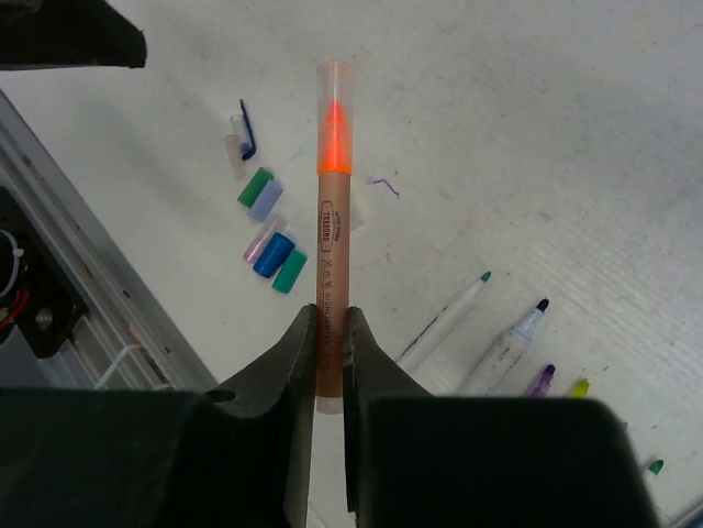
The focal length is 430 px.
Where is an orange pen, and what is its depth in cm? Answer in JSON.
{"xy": [335, 127], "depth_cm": 14.5}
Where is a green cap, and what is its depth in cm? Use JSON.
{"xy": [291, 268], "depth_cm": 29.9}
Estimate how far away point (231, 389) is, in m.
0.08
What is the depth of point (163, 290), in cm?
35.2
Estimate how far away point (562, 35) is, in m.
0.25
